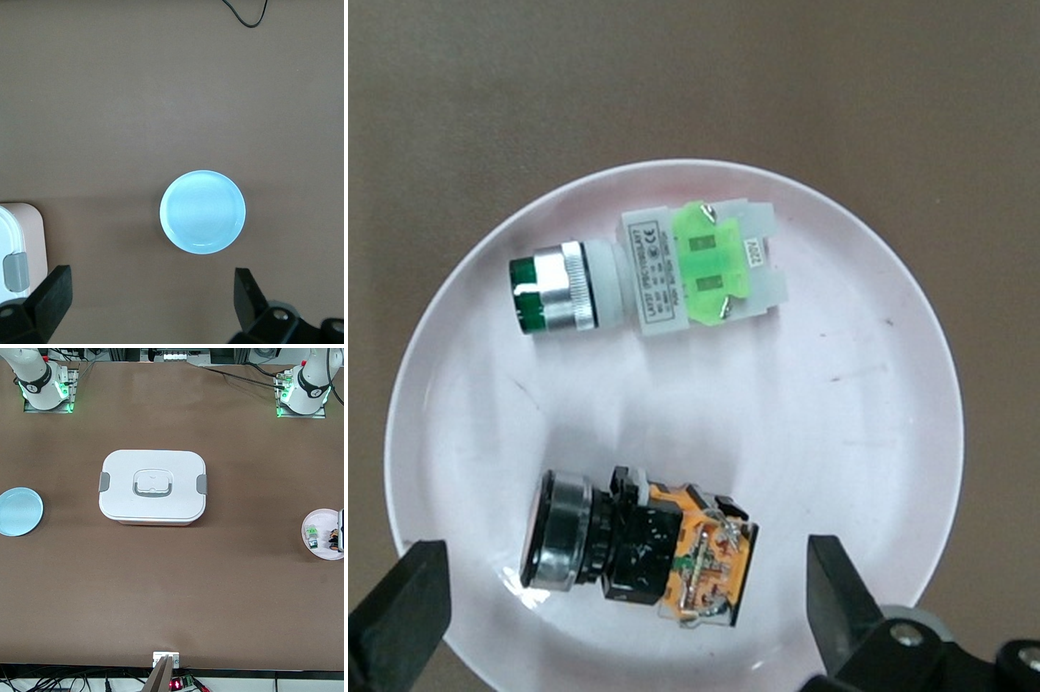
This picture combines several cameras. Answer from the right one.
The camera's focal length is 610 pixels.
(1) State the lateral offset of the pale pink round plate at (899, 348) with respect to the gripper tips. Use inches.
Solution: Right by 3.6 in.
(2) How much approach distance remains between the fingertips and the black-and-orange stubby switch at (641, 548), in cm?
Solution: 1.3 cm.
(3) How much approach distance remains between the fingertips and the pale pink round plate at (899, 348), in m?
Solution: 0.053 m.
